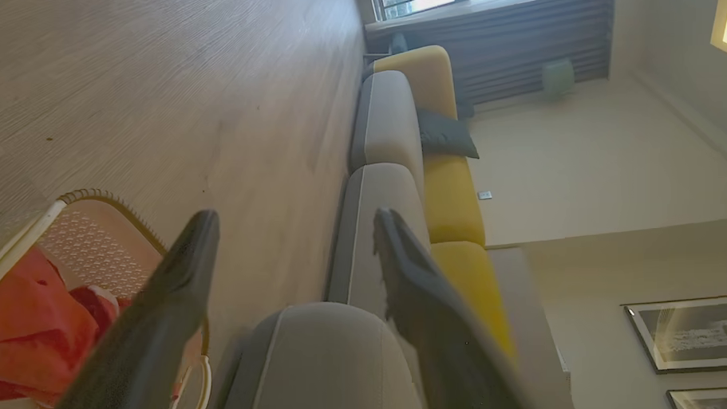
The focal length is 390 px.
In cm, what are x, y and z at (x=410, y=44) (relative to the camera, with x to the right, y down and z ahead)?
(45.5, -157.8, 382.7)

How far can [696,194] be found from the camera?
2.799 meters

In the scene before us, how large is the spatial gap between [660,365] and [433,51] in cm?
242.1

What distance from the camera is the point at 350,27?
9.654 ft

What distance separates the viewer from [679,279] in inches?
107.15

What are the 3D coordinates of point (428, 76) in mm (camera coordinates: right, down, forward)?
(499, -1014, 3106)

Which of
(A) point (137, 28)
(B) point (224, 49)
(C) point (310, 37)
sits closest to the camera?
(A) point (137, 28)

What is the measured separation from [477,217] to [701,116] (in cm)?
235.5

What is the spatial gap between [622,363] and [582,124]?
2037 mm

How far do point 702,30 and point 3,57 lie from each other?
14.280 ft

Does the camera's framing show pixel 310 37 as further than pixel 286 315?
Yes

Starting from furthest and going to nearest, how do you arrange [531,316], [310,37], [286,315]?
[531,316], [310,37], [286,315]

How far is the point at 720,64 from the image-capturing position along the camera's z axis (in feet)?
10.346

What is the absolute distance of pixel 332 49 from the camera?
224.2 cm

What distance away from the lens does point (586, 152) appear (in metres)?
3.312

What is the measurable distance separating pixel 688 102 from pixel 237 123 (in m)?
4.012

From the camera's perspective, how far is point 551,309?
2.720 meters

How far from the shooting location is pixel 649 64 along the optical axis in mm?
3887

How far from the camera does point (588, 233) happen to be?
2.718 m

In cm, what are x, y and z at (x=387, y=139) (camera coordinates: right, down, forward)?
(12.5, -36.5, 219.0)

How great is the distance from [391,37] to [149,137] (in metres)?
3.430

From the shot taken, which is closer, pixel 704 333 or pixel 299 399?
pixel 299 399

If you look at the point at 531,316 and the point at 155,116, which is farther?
the point at 531,316
